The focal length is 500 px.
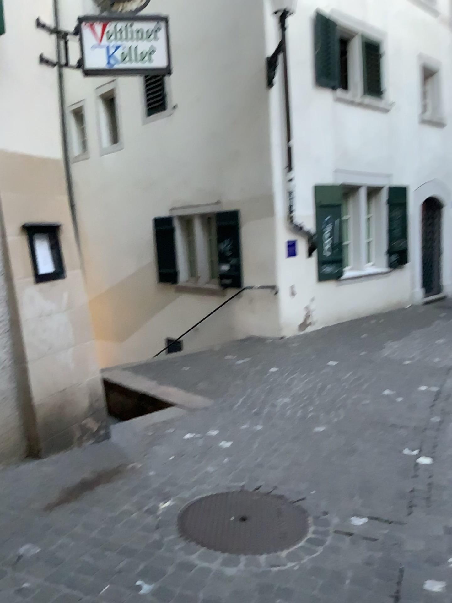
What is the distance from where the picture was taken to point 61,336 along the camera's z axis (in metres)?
3.92

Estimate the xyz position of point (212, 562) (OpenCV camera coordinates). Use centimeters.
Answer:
(-6, 122, 229)

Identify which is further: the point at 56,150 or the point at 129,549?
the point at 56,150

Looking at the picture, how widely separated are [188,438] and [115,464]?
772mm

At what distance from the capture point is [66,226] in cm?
403

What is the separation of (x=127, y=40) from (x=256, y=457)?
339 centimetres

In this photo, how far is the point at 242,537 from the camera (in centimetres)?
252

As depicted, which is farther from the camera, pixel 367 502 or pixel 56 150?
pixel 56 150

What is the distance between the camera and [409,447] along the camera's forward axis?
12.4 ft

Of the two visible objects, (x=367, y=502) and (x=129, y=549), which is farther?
(x=367, y=502)

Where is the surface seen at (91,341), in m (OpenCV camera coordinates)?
(-1.21, 0.42, 4.57)

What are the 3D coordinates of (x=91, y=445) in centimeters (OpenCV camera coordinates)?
(-106, 120, 401)

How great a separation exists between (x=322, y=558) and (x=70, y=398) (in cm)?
237

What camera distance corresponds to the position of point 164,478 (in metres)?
3.28

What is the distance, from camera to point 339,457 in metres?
3.61

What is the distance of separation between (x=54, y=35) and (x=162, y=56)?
85cm

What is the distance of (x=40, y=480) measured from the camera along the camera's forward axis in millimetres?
3207

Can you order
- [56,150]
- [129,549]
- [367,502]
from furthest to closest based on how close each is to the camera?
[56,150] → [367,502] → [129,549]

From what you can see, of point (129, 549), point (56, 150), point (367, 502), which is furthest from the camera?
point (56, 150)

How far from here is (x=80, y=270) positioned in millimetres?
4324

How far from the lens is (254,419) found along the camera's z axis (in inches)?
178

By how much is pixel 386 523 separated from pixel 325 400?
90.0 inches

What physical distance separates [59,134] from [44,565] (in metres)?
3.21
